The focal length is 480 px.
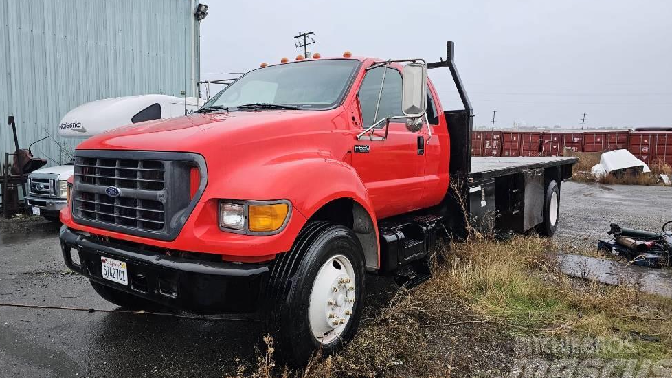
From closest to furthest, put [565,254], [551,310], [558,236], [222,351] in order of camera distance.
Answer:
[222,351] → [551,310] → [565,254] → [558,236]

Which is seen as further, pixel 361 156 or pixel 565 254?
pixel 565 254

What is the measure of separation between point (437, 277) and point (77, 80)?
10035 mm

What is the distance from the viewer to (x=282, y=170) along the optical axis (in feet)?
9.16

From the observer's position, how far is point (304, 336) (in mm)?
2770

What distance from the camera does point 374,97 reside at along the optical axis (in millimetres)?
3969

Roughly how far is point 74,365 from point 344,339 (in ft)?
5.82

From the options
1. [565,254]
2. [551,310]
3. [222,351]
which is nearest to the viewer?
[222,351]

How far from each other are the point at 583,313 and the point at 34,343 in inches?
165

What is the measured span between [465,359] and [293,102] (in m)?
2.25

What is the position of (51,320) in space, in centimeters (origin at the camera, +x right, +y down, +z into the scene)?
(-232, 107, 387)

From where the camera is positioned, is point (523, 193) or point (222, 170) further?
point (523, 193)

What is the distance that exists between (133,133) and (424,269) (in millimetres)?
2826

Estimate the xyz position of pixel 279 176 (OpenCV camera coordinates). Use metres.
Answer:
(-0.32, -0.07, 2.72)

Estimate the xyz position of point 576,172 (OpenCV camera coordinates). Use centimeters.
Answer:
(968, -68, 1929)

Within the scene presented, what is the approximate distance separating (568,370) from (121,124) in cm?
834

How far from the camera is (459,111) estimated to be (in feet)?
16.7

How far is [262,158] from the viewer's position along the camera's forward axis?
113 inches

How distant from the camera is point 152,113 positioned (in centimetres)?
892

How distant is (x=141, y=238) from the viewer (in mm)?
2739

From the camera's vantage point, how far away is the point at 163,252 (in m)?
2.78

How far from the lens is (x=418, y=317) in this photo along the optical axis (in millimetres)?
3822

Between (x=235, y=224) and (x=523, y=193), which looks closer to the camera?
(x=235, y=224)
